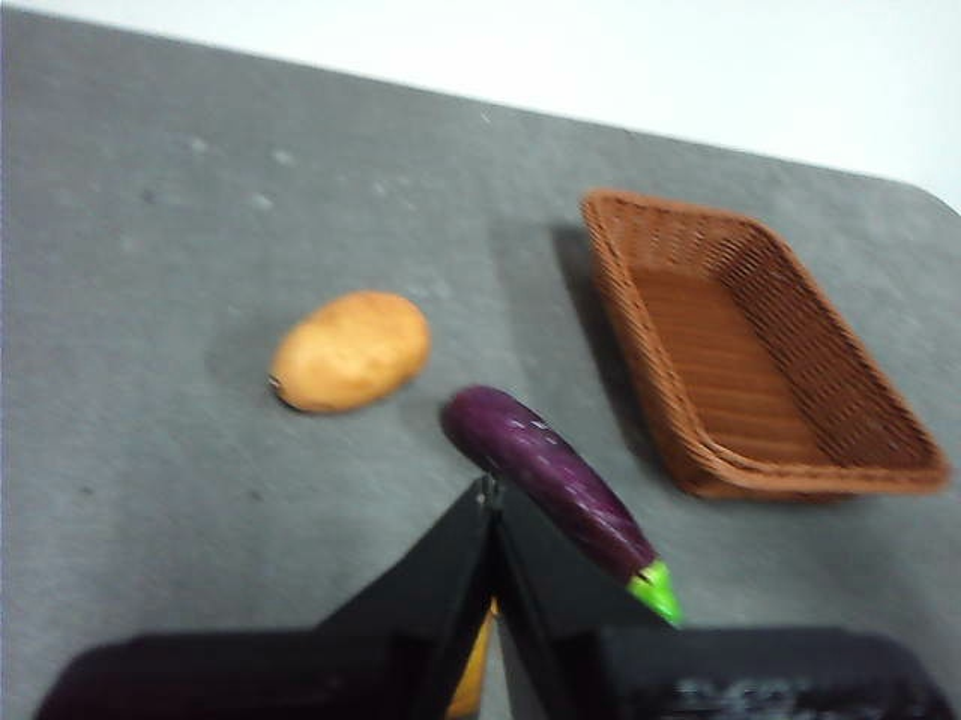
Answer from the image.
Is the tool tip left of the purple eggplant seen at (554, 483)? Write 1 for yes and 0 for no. 1
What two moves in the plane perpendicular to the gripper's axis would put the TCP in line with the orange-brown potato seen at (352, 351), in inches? left 2.9 inches, down 1.9 inches
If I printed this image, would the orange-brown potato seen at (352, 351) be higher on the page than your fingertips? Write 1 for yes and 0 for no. 1
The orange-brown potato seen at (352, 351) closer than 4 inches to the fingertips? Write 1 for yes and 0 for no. 0
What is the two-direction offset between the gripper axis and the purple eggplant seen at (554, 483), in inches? right 1.3 inches, down 4.6 inches
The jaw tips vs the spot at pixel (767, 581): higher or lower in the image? higher
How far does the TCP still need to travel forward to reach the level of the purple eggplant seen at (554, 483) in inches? 8.0 inches
